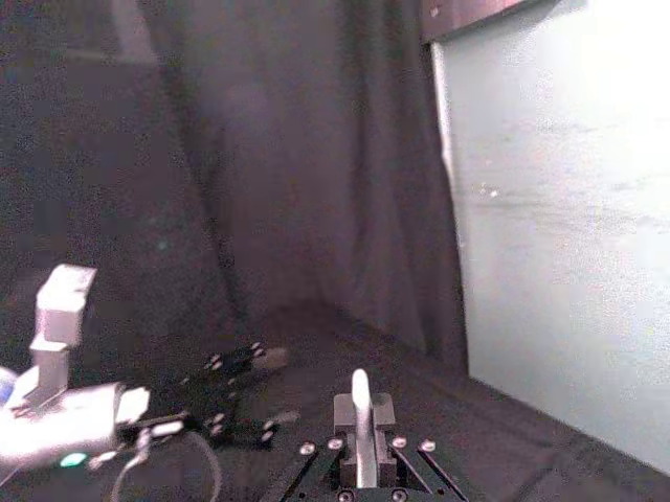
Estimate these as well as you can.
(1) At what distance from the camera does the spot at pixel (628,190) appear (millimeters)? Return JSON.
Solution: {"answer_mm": 590}
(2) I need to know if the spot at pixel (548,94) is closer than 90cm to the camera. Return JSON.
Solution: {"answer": true}
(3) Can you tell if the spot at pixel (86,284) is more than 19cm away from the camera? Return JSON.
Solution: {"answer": true}
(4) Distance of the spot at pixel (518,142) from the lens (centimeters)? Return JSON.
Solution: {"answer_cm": 71.5}
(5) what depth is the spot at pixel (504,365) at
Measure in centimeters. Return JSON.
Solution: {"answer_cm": 88.1}
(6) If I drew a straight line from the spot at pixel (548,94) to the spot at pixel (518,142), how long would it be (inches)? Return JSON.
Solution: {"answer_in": 3.6}
